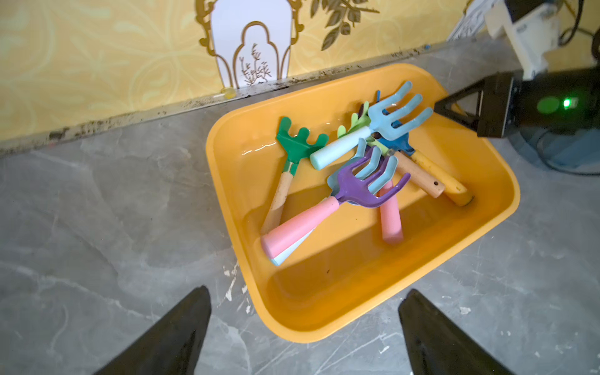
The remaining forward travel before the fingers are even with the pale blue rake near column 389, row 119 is 27.2 cm.
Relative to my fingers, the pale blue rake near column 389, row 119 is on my right.
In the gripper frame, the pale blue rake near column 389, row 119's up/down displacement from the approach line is 2.1 cm up.
